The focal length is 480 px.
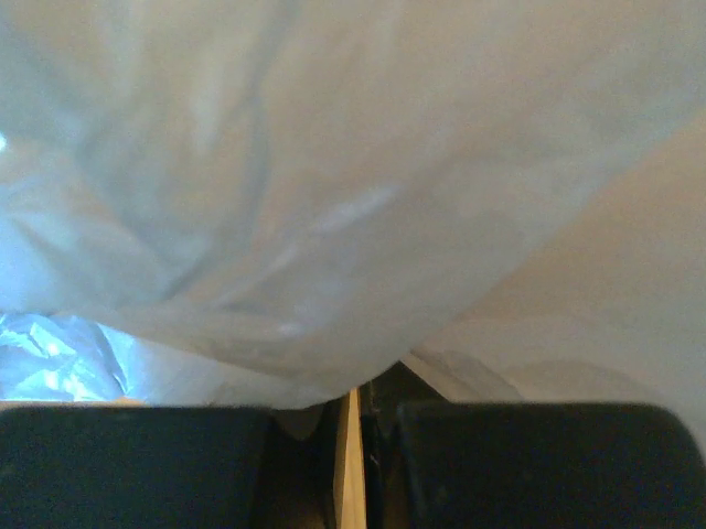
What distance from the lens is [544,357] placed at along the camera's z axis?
0.448ft

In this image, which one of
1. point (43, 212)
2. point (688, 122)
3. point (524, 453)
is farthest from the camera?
point (43, 212)

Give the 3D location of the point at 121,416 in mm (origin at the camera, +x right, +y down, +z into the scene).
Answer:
(-17, 11, 34)

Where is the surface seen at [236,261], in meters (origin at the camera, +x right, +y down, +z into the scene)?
(-0.031, -0.001, 0.126)

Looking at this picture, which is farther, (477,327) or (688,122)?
(477,327)

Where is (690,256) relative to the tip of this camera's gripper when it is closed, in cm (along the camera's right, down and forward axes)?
(8.4, -2.2, -3.3)

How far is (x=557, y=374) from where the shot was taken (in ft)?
0.451

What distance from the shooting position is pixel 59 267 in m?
0.131

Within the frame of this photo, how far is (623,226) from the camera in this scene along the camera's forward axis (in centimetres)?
11.4

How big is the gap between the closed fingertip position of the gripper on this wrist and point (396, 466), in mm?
109

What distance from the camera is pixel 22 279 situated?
5.28 inches

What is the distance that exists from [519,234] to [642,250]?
31 millimetres

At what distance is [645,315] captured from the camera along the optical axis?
0.434 ft

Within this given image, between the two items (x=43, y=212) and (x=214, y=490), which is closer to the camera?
(x=214, y=490)

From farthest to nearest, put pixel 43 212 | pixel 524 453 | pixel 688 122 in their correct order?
pixel 43 212 > pixel 688 122 > pixel 524 453

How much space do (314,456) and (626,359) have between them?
0.115m

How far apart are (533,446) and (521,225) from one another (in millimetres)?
95

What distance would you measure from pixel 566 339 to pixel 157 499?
0.425ft

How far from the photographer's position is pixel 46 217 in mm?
127

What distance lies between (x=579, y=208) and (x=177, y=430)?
0.110 meters

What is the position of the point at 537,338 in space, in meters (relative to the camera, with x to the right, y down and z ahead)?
(0.053, 0.021, 0.136)

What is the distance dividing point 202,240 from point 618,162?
0.103 meters

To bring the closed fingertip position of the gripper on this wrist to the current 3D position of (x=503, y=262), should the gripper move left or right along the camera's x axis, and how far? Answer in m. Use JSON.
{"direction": "right", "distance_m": 0.040}

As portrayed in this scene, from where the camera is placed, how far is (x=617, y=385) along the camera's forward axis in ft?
0.462

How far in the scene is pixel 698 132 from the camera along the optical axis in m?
0.099

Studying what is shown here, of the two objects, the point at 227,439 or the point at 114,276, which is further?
the point at 114,276
